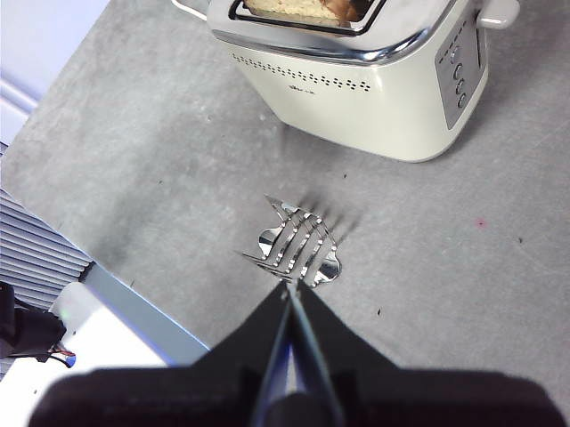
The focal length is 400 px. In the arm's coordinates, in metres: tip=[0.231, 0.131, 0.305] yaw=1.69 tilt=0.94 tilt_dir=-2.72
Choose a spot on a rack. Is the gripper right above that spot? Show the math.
Rack: pixel (298, 245)
Where the gripper would land: (414, 393)
Error right in the image ≈ -0.108 m
Error up in the image ≈ 0.159 m
Image right, in the arm's axes = (cos(yaw), sin(yaw)) = (cos(1.69), sin(1.69)) = (-0.119, 0.993)
Image up, in the arm's axes = (-sin(yaw), cos(yaw)) = (-0.993, -0.119)
Move = error right * image right + error up * image up = -0.108 * (-0.119, 0.993) + 0.159 * (-0.993, -0.119) = (-0.145, -0.126) m
Target = tip + move = (0.231, 0.131) + (-0.145, -0.126) = (0.086, 0.005) m
Distance to move = sqrt((-0.145)^2 + (-0.126)^2) = 0.192 m
Lined up (within 0.02 m)? 0.192 >= 0.02, so no
